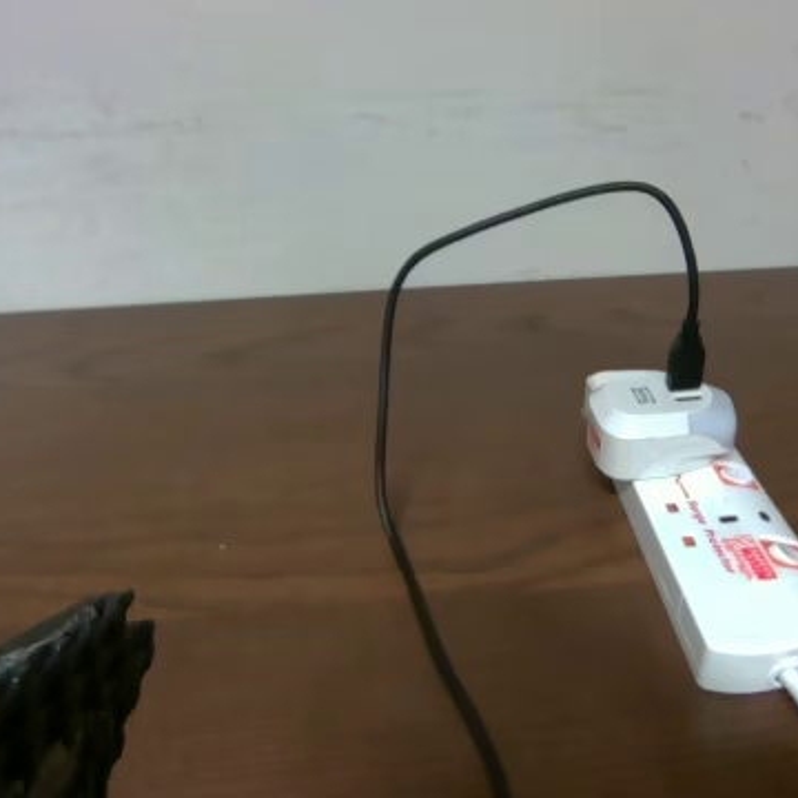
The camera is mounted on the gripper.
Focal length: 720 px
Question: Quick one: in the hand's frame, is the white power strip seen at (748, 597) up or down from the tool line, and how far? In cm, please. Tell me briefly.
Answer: Move the gripper 12 cm down.

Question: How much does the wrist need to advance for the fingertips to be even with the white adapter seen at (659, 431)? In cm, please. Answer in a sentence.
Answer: The white adapter seen at (659, 431) lies ahead of the gripper tips, along the gripper axis, by 23 cm.

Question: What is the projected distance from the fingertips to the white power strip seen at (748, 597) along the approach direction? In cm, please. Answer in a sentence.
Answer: In the gripper's forward direction, the gap from the tips to the white power strip seen at (748, 597) measures 15 cm.

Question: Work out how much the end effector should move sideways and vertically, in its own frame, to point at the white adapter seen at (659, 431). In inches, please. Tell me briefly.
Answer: Move 3 in to the right and 3 in down.

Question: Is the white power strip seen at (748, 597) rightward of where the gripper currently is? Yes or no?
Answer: Yes.

